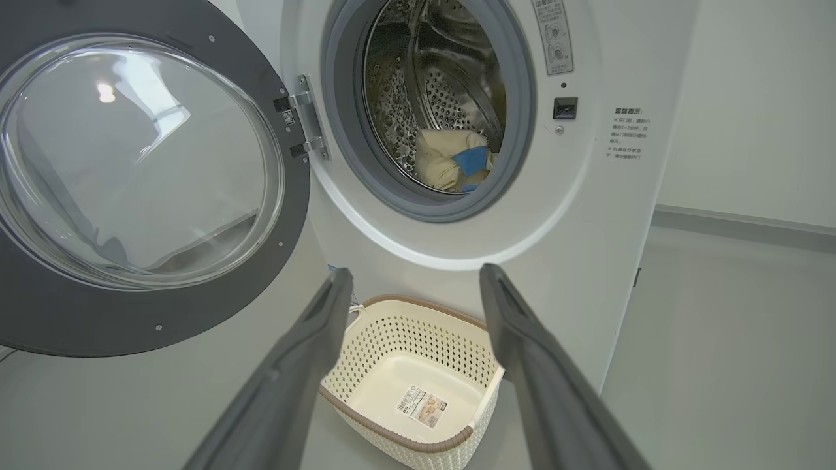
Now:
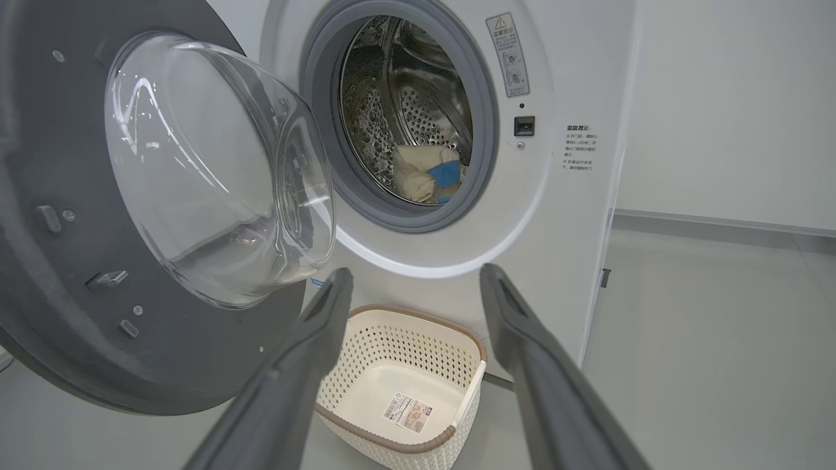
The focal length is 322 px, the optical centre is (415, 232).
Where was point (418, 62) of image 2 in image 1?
[446, 42]
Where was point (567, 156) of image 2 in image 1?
[613, 143]
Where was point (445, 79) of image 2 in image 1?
[474, 60]
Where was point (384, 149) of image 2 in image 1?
[406, 133]
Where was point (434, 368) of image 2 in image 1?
[450, 362]
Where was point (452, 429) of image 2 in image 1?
[469, 430]
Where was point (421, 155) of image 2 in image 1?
[446, 140]
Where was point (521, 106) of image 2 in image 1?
[563, 85]
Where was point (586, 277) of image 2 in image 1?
[623, 277]
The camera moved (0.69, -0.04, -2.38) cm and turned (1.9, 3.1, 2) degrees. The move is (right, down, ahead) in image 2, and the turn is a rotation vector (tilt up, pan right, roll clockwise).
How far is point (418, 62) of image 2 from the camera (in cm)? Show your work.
Same point in image 1: (446, 42)
Lens distortion: small
Corrected for the turn = (446, 42) rotated by (-1.9, -3.1, -2) degrees = (422, 56)
Parallax in y = 56 − 62 = -6 px, too small to triangulate
Estimated depth ≈ 68.8 cm
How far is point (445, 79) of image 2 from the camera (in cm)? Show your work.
Same point in image 1: (474, 60)
Lens distortion: small
Corrected for the turn = (474, 60) rotated by (-1.9, -3.1, -2) degrees = (450, 73)
Parallax in y = 73 − 79 = -6 px, too small to triangulate
Estimated depth ≈ 68.5 cm
